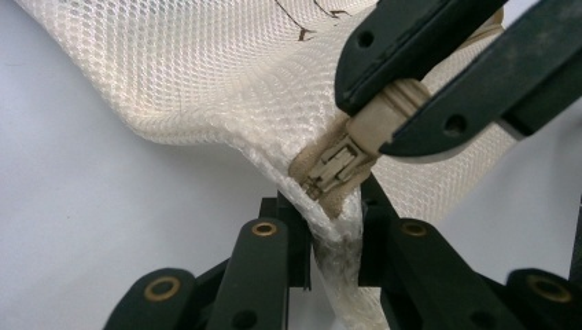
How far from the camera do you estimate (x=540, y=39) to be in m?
0.04

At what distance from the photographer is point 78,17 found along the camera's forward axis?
0.345ft

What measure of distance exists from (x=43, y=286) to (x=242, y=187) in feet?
0.24

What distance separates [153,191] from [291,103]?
0.249 ft

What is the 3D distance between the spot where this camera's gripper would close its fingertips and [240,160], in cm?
3.8

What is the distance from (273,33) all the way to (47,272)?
151mm

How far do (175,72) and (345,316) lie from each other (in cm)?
11.4

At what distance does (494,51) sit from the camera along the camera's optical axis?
4.3cm

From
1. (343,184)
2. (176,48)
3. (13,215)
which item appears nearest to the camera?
(343,184)

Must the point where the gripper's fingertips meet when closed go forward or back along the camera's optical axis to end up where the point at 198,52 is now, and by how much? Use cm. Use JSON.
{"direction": "forward", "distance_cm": 2.5}

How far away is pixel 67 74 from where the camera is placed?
13.7cm

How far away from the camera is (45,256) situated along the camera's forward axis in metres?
0.10

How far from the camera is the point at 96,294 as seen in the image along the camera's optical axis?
95mm

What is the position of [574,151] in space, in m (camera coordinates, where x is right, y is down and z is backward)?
(0.194, -0.009, -0.202)

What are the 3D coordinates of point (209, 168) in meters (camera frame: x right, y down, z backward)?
(-0.035, 0.001, -0.129)

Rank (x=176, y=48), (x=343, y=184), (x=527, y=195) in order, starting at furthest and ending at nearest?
(x=527, y=195) > (x=176, y=48) > (x=343, y=184)

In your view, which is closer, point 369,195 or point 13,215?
point 369,195

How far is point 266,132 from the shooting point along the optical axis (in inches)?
2.65

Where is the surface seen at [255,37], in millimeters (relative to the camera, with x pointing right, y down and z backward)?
(-20, -71, -165)

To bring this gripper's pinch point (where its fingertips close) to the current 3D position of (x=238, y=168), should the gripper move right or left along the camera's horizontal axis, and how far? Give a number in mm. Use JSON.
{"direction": "left", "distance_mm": 33}

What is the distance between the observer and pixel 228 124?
0.07m

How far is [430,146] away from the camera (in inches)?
1.87

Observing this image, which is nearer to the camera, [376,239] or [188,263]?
[376,239]

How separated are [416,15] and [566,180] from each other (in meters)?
0.21

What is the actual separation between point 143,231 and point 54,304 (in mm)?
32

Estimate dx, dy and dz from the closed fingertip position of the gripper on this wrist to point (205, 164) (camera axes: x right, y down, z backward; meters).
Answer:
(-0.047, -0.008, -0.015)

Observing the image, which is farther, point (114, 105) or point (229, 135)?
point (114, 105)
